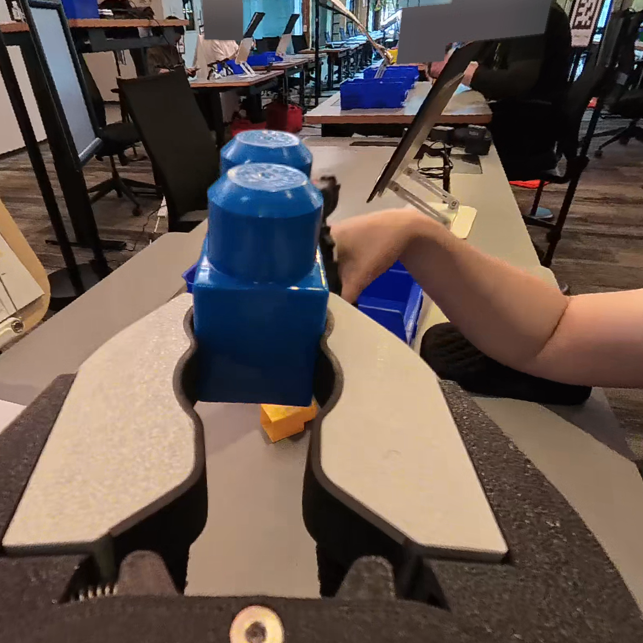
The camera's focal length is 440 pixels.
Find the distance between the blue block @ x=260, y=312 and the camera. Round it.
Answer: 4 inches
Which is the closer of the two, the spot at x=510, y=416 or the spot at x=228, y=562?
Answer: The spot at x=228, y=562
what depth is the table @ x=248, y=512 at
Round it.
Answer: 15 inches
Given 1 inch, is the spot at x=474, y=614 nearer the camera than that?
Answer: No
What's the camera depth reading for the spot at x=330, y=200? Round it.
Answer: 15 inches
